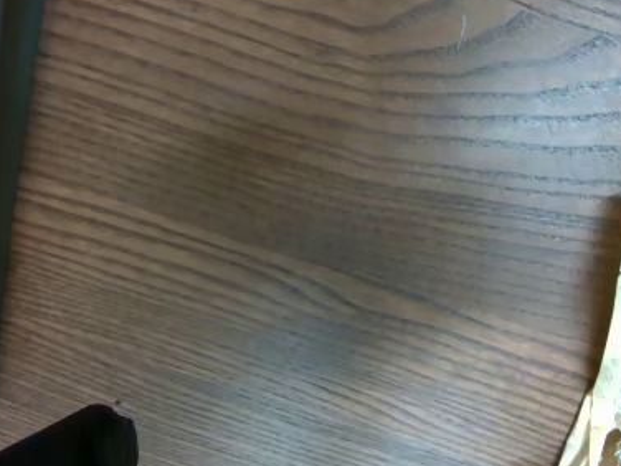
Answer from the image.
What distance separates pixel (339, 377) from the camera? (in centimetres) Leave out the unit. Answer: 24.6
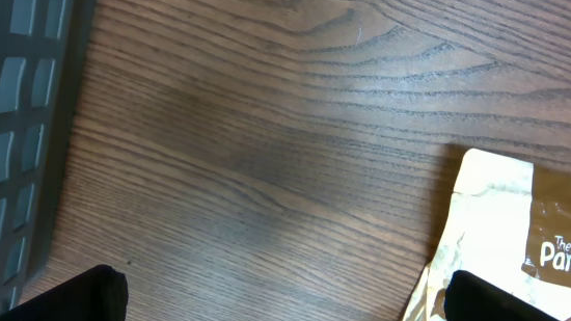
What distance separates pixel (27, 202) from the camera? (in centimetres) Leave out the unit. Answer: 19.3
